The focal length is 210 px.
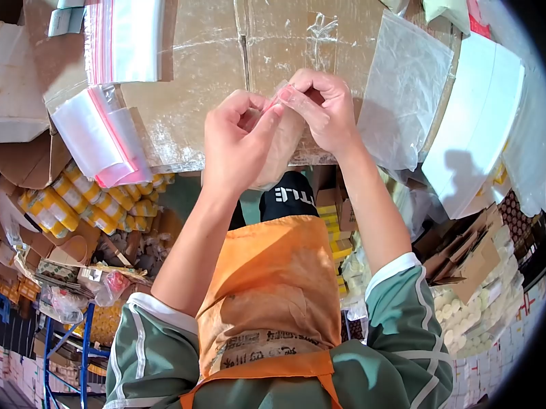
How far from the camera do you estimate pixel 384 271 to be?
0.30 m

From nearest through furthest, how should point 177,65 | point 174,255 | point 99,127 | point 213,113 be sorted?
1. point 213,113
2. point 174,255
3. point 177,65
4. point 99,127

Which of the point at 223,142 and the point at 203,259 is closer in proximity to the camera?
the point at 223,142

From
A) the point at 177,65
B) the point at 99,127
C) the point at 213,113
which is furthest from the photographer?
the point at 99,127

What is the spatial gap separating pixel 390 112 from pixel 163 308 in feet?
1.77

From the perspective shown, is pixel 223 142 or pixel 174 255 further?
pixel 174 255

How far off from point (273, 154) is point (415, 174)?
2.094ft

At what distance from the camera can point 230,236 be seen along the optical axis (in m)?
0.49

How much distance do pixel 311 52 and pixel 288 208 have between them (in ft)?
1.22

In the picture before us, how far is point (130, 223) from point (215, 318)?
2.804 feet

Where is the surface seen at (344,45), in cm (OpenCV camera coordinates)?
(13.3, -26.5, 26.6)

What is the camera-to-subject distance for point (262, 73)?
299 mm

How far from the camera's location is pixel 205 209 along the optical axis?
21.0cm

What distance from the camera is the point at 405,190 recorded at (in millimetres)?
736

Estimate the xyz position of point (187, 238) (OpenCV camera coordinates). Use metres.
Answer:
(-0.097, 0.040, 0.223)

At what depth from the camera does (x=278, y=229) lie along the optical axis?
48.3cm

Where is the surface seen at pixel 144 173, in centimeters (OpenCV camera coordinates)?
(-28.2, -6.6, 39.7)

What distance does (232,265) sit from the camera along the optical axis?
444 millimetres

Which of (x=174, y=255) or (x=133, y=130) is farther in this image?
(x=133, y=130)

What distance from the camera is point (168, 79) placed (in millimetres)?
272

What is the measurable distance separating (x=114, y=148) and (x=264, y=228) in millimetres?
380

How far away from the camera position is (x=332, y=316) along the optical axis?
0.41m

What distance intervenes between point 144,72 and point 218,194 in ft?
0.84
